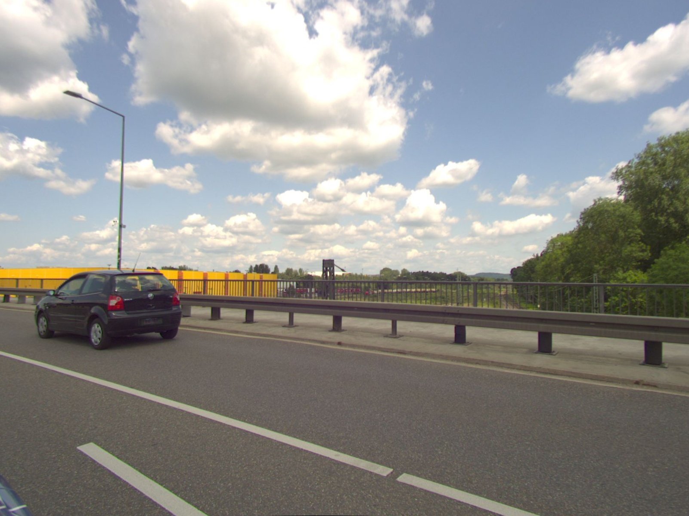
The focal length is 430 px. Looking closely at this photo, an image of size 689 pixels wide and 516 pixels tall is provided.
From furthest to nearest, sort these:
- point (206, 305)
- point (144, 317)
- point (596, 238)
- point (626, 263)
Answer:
point (596, 238) > point (626, 263) > point (206, 305) > point (144, 317)

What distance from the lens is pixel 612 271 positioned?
7798cm

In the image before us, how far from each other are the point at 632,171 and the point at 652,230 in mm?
12250

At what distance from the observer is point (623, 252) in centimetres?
7046

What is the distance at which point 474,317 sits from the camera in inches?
278

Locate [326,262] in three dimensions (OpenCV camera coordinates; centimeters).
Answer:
(-74, 16, 1682)

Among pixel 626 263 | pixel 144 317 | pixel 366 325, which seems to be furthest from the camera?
pixel 626 263

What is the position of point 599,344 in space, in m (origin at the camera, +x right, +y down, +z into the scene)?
(4.25, 1.41, 7.42)

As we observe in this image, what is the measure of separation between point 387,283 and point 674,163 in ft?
274

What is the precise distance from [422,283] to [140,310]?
657cm

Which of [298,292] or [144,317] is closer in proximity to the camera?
[144,317]

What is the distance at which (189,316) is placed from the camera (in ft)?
24.6

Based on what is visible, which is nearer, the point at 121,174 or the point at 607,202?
the point at 121,174

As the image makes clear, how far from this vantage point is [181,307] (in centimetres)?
749

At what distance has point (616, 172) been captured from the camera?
8221cm

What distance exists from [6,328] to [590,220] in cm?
8977

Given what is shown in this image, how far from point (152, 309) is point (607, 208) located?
7835cm

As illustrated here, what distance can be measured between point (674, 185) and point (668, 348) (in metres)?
83.4

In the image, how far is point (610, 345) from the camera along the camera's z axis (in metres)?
7.30

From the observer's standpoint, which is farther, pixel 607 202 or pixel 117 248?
pixel 607 202

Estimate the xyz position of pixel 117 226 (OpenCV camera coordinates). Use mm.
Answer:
(-10408, -1395, 19214)

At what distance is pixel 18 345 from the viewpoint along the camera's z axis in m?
8.24

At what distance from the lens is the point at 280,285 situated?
44.3ft
